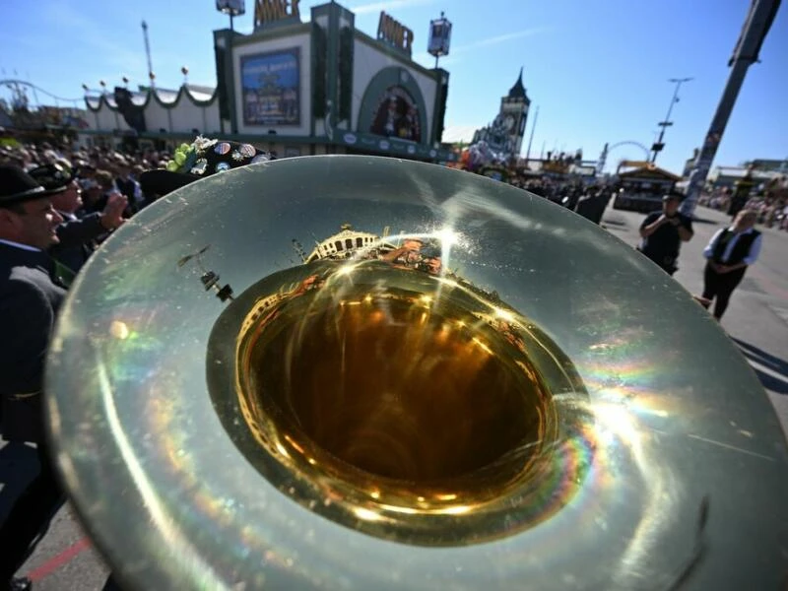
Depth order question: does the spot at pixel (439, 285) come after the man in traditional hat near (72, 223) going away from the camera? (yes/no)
no
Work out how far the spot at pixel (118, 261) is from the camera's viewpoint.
190.1 cm
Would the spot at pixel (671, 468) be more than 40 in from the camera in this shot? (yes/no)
yes
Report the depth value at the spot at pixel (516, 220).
258.7 cm
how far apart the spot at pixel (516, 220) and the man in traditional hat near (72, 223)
386.2 cm
